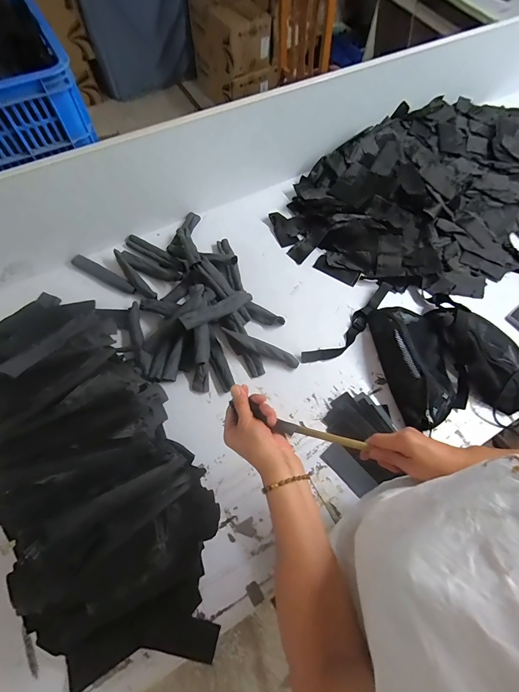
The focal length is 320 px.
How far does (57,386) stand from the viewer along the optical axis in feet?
1.693

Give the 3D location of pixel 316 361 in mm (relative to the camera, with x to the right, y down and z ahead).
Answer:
(132, 36, 751)

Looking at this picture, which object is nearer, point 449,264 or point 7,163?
point 7,163

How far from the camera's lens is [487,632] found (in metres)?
0.178

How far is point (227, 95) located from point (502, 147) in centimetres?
196.2

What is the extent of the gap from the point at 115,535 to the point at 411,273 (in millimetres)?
849

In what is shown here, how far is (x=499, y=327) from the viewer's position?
2.611 ft

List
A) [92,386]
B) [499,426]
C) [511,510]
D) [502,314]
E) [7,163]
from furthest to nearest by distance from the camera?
[502,314] → [499,426] → [7,163] → [92,386] → [511,510]

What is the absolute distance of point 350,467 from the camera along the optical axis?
2.145 feet

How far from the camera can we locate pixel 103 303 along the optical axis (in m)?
0.803

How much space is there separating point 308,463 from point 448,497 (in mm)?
408

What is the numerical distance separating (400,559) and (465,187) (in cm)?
105.4

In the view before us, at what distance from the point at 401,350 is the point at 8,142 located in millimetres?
888

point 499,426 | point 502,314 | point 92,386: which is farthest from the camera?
point 502,314

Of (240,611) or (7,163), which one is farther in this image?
(7,163)

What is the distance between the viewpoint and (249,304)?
2.543 ft

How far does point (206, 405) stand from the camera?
27.54 inches

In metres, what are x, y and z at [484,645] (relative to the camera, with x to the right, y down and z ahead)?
(0.122, 0.163, 0.176)

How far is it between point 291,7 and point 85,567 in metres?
2.254

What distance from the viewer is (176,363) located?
717 millimetres

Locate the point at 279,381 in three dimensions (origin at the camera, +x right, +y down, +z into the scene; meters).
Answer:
(0.046, 0.080, 0.728)

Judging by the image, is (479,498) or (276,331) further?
(276,331)

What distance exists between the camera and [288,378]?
2.405 ft
